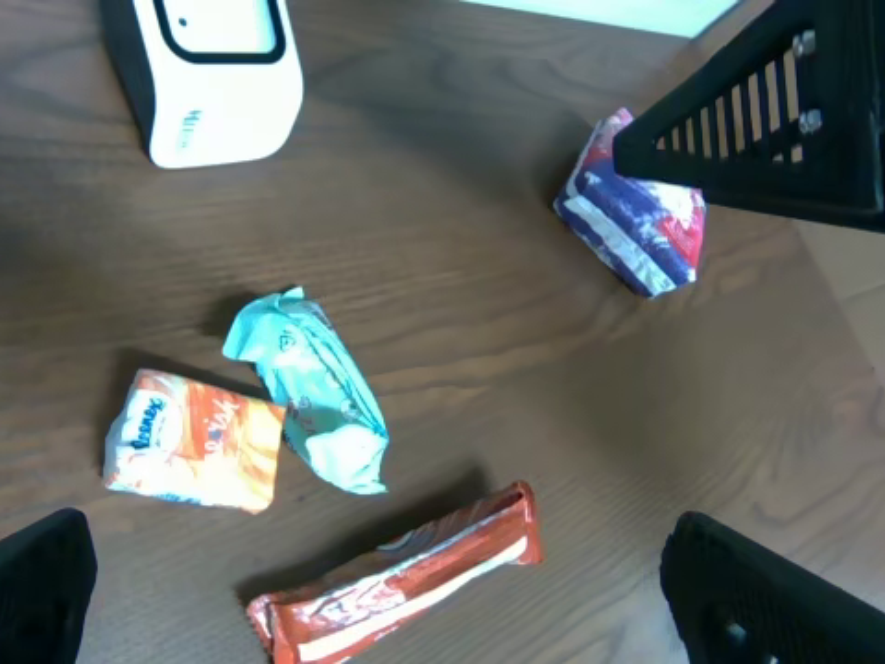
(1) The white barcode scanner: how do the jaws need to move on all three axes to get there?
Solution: left by 0.091 m, up by 0.067 m and forward by 0.269 m
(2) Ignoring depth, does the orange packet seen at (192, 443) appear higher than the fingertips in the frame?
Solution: yes
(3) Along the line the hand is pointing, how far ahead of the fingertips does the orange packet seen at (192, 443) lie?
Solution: about 0.149 m
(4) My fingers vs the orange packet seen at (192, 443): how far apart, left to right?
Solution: left by 0.082 m
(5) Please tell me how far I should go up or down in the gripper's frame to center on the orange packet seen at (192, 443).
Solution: down by 0.091 m
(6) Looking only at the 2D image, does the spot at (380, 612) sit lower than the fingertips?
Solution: yes
